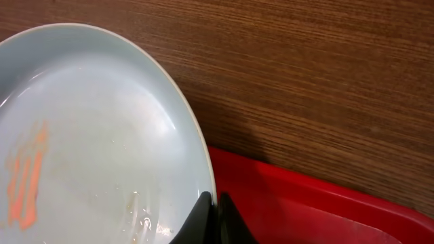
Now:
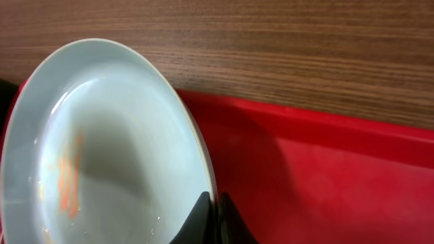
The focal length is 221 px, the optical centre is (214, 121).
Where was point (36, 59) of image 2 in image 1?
out of view
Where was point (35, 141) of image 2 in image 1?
out of view
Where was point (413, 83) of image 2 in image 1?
[273, 125]
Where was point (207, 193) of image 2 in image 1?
on the gripper
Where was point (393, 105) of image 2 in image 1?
[258, 140]
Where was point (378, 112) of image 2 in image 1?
[247, 145]
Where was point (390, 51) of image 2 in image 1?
[261, 97]
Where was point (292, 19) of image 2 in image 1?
[193, 56]
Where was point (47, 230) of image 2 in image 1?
out of view
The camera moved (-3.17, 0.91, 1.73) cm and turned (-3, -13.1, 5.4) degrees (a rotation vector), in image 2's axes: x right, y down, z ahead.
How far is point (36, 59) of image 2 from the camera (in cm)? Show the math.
Match in image 1: out of view, so can't triangulate
Depth by eye ~ 22.6 cm
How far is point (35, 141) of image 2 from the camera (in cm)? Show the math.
Match in image 1: out of view, so can't triangulate
Depth by eye ~ 16.8 cm
